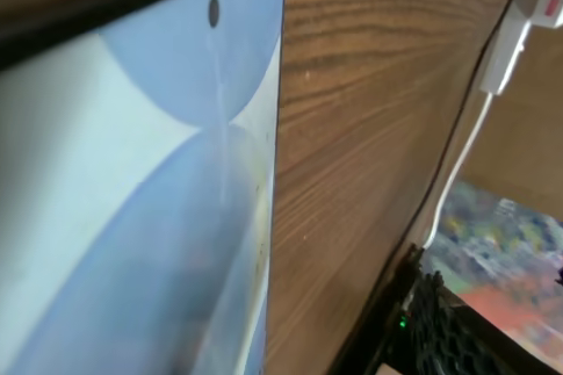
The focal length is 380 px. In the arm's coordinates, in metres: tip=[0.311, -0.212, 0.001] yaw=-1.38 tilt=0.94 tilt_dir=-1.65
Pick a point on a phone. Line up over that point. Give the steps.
Phone: pixel (94, 160)
Where the gripper would land: (235, 270)
Error right in the picture ~ -0.025 m
Error up in the picture ~ 0.054 m
Picture right, in the arm's axes = (cos(yaw), sin(yaw)) = (cos(-1.38), sin(-1.38)) = (0.190, -0.982)
Picture up, in the arm's axes = (-sin(yaw), cos(yaw)) = (0.982, 0.190)
Move = error right * picture right + error up * picture up = -0.025 * (0.190, -0.982) + 0.054 * (0.982, 0.190) = (0.048, 0.035) m
New position = tip + move = (0.311, -0.212) + (0.048, 0.035) = (0.359, -0.177) m
Length of the move = sqrt(0.048**2 + 0.035**2) = 0.059 m
Lined up already (within 0.02 m)? 0.059 >= 0.02, so no
